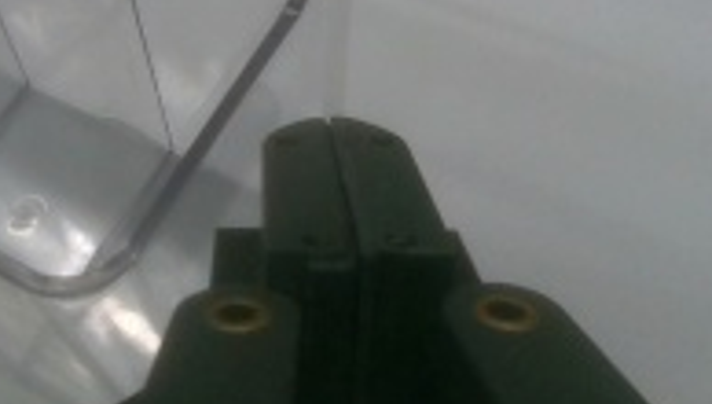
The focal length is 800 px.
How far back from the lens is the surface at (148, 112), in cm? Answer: 18.6 centimetres
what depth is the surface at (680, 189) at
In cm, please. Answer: 18.3 centimetres
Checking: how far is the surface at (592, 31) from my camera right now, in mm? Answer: 204 millimetres
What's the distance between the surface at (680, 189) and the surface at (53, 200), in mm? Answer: 138 millimetres
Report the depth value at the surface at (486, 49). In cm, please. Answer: 20.0 centimetres
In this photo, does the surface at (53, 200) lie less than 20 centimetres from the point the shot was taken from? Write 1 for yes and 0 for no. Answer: 1
